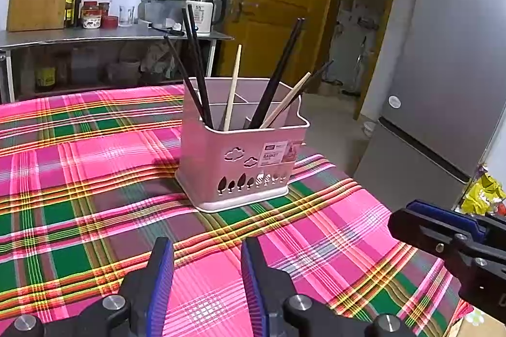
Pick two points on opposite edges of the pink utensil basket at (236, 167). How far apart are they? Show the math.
Physical size ≈ 17.8 cm
Edge pixels: (236, 206), (250, 78)
Size in the image = √((250 − 236)² + (206 − 78)²) = 129 px
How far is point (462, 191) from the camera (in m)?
0.827
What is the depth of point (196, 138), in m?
0.346
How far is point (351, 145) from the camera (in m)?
2.390
